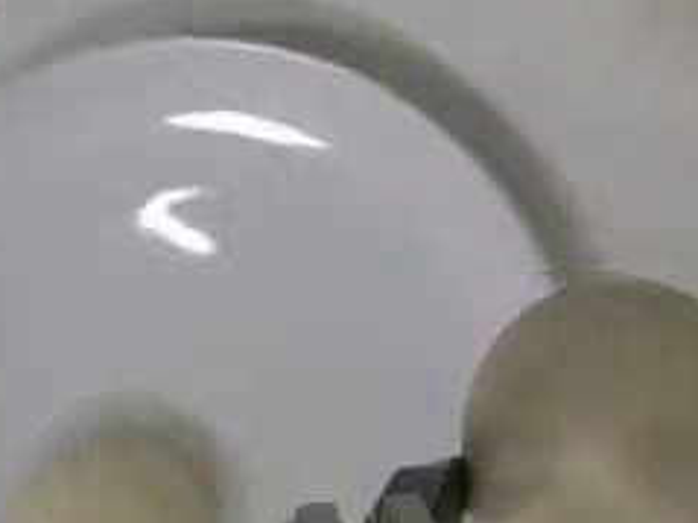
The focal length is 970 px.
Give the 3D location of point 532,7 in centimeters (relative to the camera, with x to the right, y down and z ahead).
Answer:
(8.3, -11.5, 43.2)

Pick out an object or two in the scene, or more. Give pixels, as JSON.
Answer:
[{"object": "bun", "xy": [620, 425]}]

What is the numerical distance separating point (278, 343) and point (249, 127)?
0.096 metres

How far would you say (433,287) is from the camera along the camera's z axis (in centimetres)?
43.7

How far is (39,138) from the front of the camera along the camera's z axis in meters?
0.441

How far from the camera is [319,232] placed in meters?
0.443

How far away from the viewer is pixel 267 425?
458mm

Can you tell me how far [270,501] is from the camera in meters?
0.461

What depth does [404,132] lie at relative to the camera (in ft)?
1.369

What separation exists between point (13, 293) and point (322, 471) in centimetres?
15.4

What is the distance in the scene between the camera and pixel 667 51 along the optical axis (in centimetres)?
42.7

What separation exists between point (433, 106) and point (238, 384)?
0.152 metres

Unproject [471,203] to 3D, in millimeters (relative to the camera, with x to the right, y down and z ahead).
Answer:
(54, -25, 419)

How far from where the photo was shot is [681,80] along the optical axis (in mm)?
428

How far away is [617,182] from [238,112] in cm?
17.0
